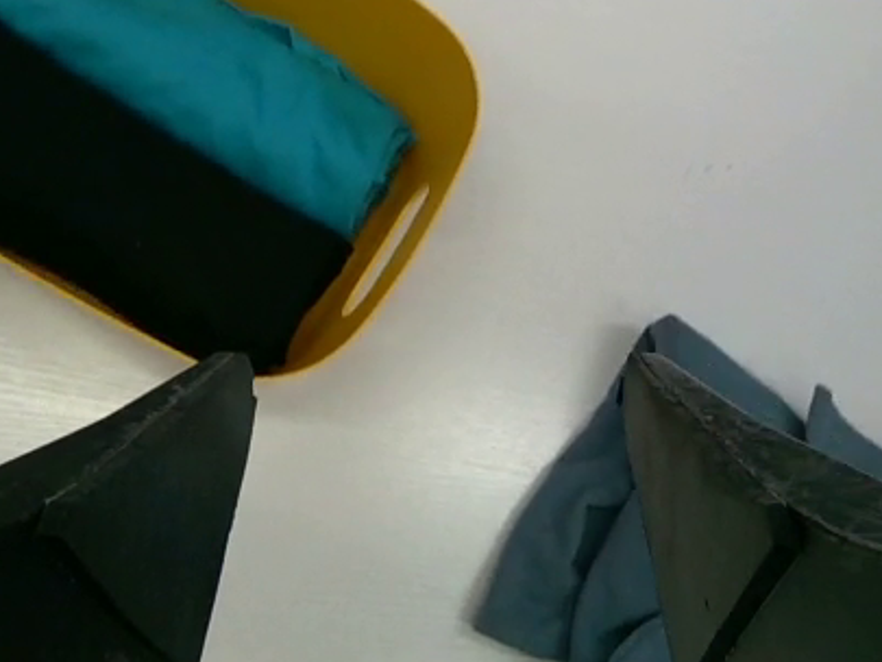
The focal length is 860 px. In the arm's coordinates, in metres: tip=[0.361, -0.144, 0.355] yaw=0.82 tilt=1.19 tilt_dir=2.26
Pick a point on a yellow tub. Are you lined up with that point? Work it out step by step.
Yellow tub: pixel (432, 68)
Spot straight below the gripper: (272, 474)
Error right in the image: about 0.061 m
Error up in the image: about 0.199 m
Image right, in the arm's axes = (cos(yaw), sin(yaw)) = (cos(0.82), sin(0.82)) = (0.682, 0.731)
Image up, in the arm's axes = (-sin(yaw), cos(yaw)) = (-0.731, 0.682)
Move = error right * image right + error up * image up = 0.061 * (0.682, 0.731) + 0.199 * (-0.731, 0.682) = (-0.104, 0.180) m
Target = tip + move = (0.361, -0.144) + (-0.104, 0.180) = (0.257, 0.036) m
Length of the move = sqrt((-0.104)^2 + 0.180^2) = 0.208 m
Lined up (within 0.02 m)? 0.208 >= 0.02, so no
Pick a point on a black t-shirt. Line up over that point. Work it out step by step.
Black t-shirt: pixel (53, 177)
Spot straight below the gripper: (272, 474)
Error right in the image: about -0.116 m
Error up in the image: about 0.134 m
Image right, in the arm's axes = (cos(yaw), sin(yaw)) = (cos(0.82), sin(0.82)) = (0.682, 0.731)
Image up, in the arm's axes = (-sin(yaw), cos(yaw)) = (-0.731, 0.682)
Move = error right * image right + error up * image up = -0.116 * (0.682, 0.731) + 0.134 * (-0.731, 0.682) = (-0.177, 0.007) m
Target = tip + move = (0.361, -0.144) + (-0.177, 0.007) = (0.184, -0.137) m
Length of the move = sqrt((-0.177)^2 + 0.007^2) = 0.177 m
Lined up to begin with (within 0.02 m)? 0.177 >= 0.02, so no
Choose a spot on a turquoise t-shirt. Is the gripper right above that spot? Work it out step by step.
Turquoise t-shirt: pixel (184, 57)
Spot straight below the gripper: (272, 474)
Error right in the image: about -0.062 m
Error up in the image: about 0.209 m
Image right, in the arm's axes = (cos(yaw), sin(yaw)) = (cos(0.82), sin(0.82)) = (0.682, 0.731)
Image up, in the arm's axes = (-sin(yaw), cos(yaw)) = (-0.731, 0.682)
Move = error right * image right + error up * image up = -0.062 * (0.682, 0.731) + 0.209 * (-0.731, 0.682) = (-0.195, 0.097) m
Target = tip + move = (0.361, -0.144) + (-0.195, 0.097) = (0.166, -0.047) m
Length of the move = sqrt((-0.195)^2 + 0.097^2) = 0.218 m
Lined up (within 0.02 m)? 0.218 >= 0.02, so no
